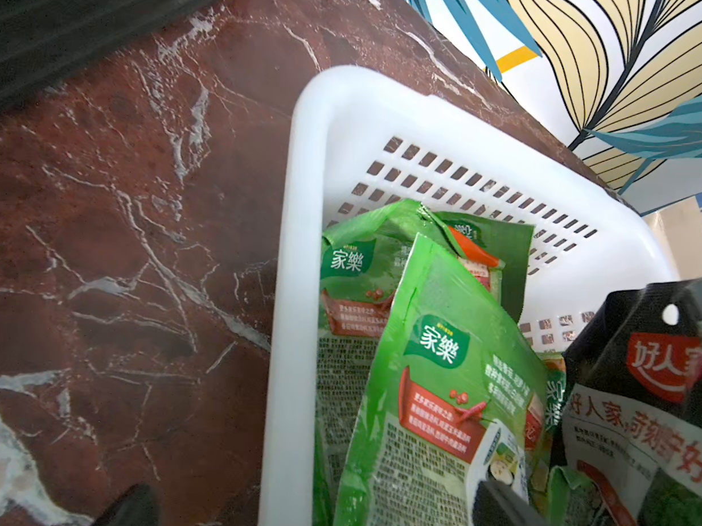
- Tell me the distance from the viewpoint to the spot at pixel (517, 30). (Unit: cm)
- 44.4 centimetres
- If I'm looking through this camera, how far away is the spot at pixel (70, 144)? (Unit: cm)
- 18.4 centimetres
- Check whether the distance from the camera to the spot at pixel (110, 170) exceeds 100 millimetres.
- yes
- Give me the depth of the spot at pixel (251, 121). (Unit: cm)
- 25.1 centimetres
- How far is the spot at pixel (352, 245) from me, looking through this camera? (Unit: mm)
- 176 millimetres
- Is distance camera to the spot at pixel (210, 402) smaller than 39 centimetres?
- yes
